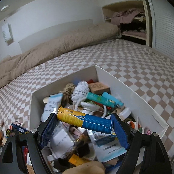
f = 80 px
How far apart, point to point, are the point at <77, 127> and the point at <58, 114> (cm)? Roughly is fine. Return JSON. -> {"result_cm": 11}
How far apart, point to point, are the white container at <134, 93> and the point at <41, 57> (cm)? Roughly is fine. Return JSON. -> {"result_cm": 91}
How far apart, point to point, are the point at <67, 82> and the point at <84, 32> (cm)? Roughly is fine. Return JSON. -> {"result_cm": 86}
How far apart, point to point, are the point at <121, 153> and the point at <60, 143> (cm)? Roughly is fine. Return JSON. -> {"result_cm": 14}
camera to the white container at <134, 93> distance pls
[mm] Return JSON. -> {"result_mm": 171}
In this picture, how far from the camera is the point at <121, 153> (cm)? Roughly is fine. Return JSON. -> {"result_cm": 11}
